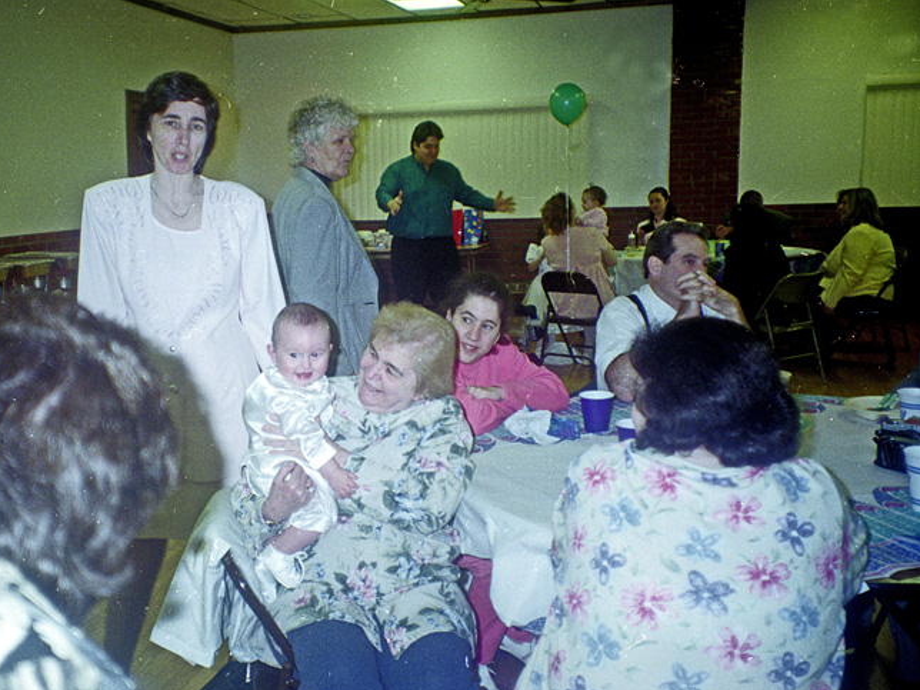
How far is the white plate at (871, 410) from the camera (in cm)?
232.8
